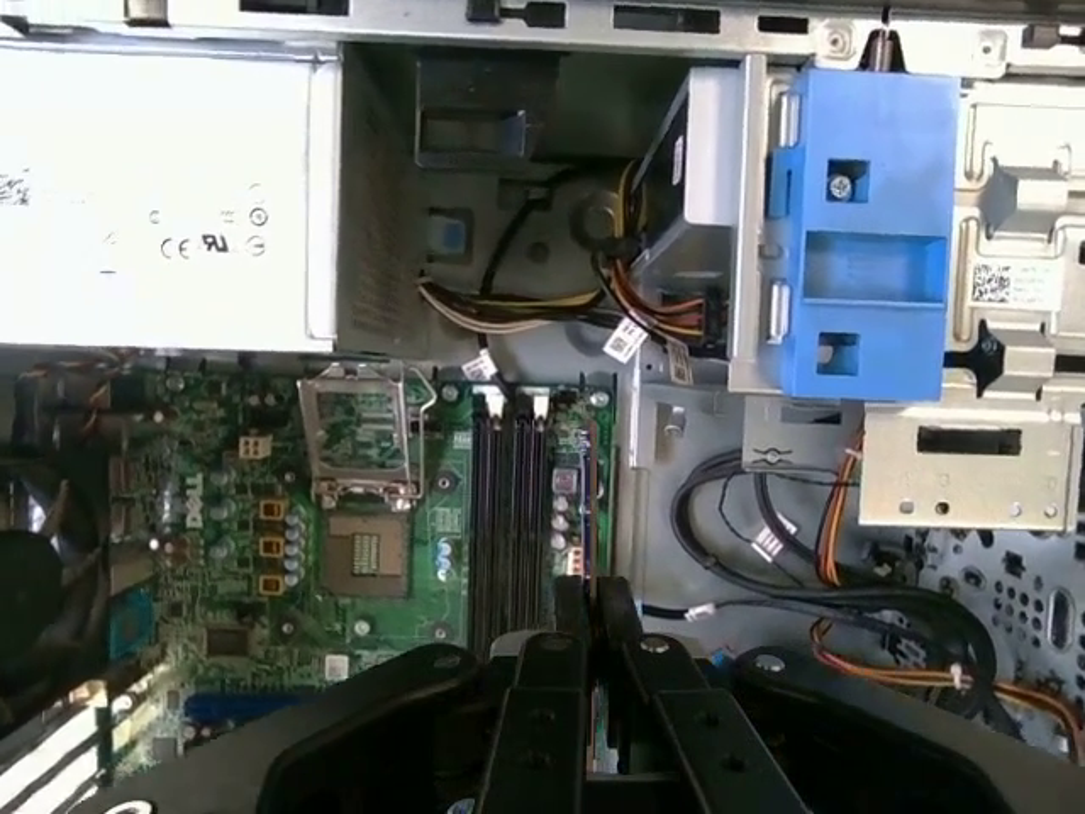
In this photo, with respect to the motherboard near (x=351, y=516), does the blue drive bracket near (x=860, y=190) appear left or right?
right

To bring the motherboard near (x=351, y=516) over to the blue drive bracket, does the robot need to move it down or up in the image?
up

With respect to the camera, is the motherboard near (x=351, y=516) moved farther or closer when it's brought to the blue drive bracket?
closer

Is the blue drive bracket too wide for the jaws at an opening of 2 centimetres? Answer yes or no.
yes

